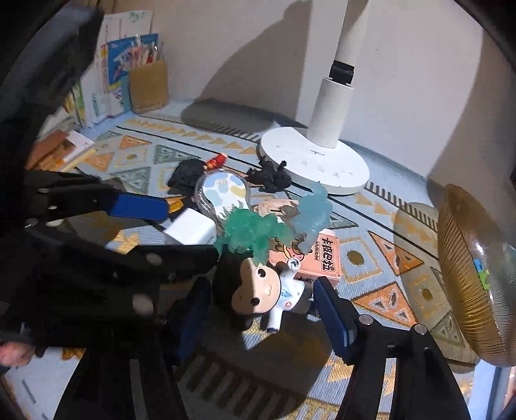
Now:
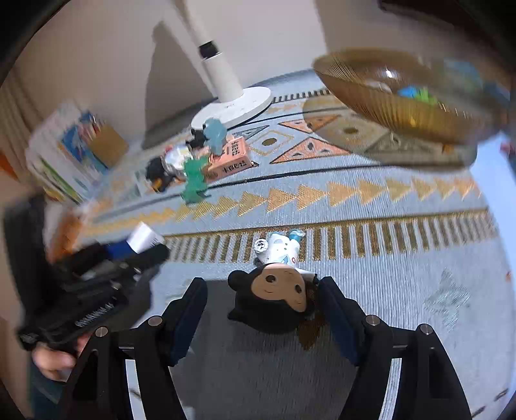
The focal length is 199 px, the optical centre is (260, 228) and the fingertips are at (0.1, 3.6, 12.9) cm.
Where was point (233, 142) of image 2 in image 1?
[326, 238]
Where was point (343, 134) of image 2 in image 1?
[421, 297]
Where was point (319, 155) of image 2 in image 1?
[397, 320]
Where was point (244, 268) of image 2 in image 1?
out of view
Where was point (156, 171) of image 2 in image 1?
[184, 181]
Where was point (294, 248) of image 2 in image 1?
out of view
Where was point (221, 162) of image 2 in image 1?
[304, 269]
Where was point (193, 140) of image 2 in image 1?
[257, 171]
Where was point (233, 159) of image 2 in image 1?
[321, 275]
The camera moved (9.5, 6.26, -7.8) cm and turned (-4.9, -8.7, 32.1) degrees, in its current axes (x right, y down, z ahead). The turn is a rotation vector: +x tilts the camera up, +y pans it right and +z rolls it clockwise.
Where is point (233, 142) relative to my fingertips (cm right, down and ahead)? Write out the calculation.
Match in image 1: (326, 238)
Lens distortion: small
Corrected for the turn = (326, 238) rotated by (4.9, 8.7, -32.1) degrees = (351, 174)
Disparity in x = 351 - 233 = 118 px
Pixels from centre = 351 - 260 = 91 px
Depth = (focal length * move right - pixels from centre * move ahead) / disparity = (199 * 9.5 - 91 * (-7.8)) / 118 = (1890.5 - (-709.8)) / 118 = 2600.3 / 118 = 22.0 cm
Right of the camera ~ -3.1 cm
Down from the camera ~ -10.3 cm
Offset = (right, down, depth) - fingertips = (-3.1, -10.3, 22.0) - (0.1, 3.6, 12.9) = (-3.2, -13.9, 9.1) cm
If I closed now, would that point be between the fingertips? no
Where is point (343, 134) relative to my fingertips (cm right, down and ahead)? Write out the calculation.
Match in image 1: (421, 297)
Lens distortion: too large to triangulate
Depth ~ 19.3 cm
Right of the camera ~ 9.4 cm
Down from the camera ~ -10.6 cm
Offset = (right, down, depth) - fingertips = (9.4, -10.6, 19.3) - (0.1, 3.6, 12.9) = (9.3, -14.2, 6.4) cm
If I closed now, would that point be between the fingertips? no
